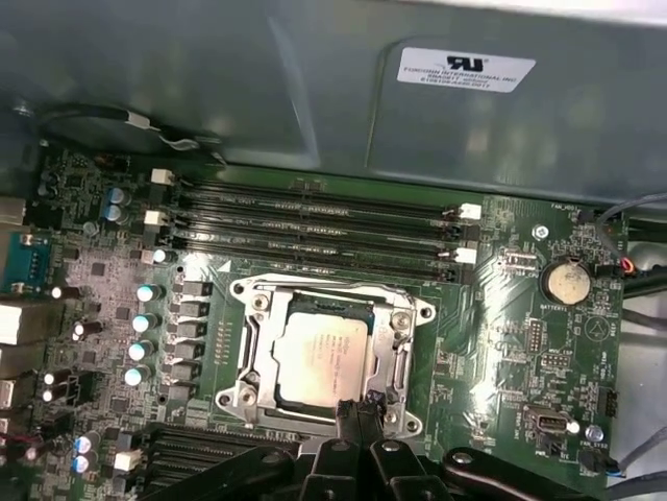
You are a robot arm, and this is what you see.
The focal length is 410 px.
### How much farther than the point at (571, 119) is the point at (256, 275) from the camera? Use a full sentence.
From the viewpoint, the point at (256, 275) is farther than the point at (571, 119) by approximately 9.1 cm.

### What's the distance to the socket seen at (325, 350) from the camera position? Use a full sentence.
The socket seen at (325, 350) has a depth from the camera of 20.1 cm.

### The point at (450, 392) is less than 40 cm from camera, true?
Yes.

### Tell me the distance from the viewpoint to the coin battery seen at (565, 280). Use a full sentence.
The distance between the lens and the coin battery seen at (565, 280) is 20.1 cm.

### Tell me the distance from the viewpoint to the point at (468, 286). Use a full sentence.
In this image, the depth of the point at (468, 286) is roughly 20.8 cm.

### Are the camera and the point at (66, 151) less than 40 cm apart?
Yes.

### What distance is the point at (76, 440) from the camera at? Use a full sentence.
The point at (76, 440) has a depth from the camera of 20.2 cm.

